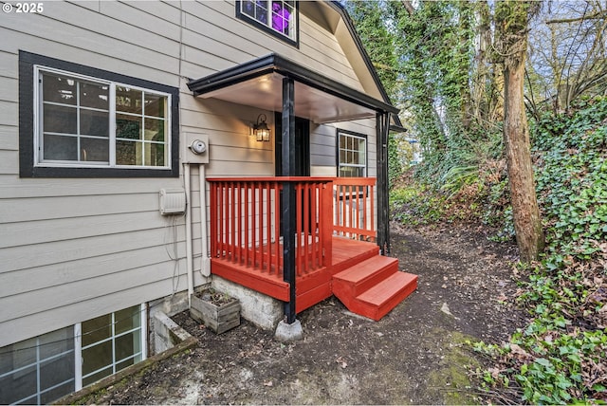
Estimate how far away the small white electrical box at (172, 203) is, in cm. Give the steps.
Opposite edges: (159, 201), (186, 202)
Physical span: about 31.1 cm
Apparent span = sqrt((186 - 159)^2 + (202 - 201)^2) = 27 px
Focal length: about 280 px
Distance = focal length * physical span / apparent span = 280 * 31.1 / 27 = 322.5 cm
